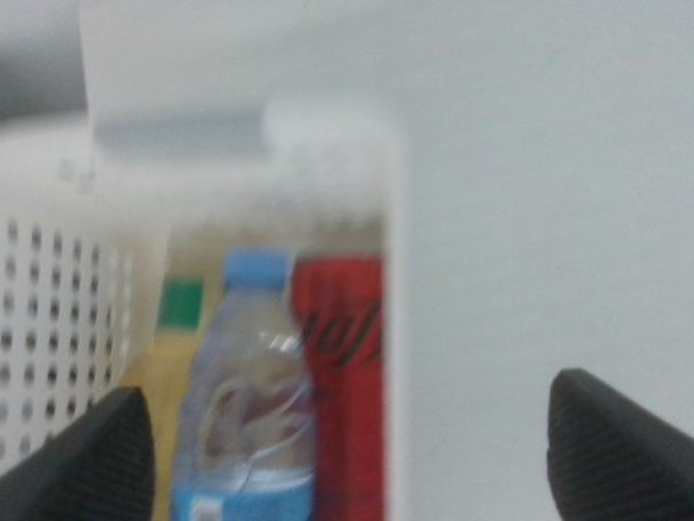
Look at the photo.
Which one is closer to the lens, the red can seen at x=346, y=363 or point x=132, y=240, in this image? The closer one is the red can seen at x=346, y=363.
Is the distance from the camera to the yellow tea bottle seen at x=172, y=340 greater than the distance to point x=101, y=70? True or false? False
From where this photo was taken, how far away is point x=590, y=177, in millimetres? Approximately 366 millimetres.
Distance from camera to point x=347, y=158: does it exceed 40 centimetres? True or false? False
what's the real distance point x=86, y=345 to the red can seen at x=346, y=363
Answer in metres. The distance is about 0.138 metres.
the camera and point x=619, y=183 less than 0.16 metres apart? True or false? False
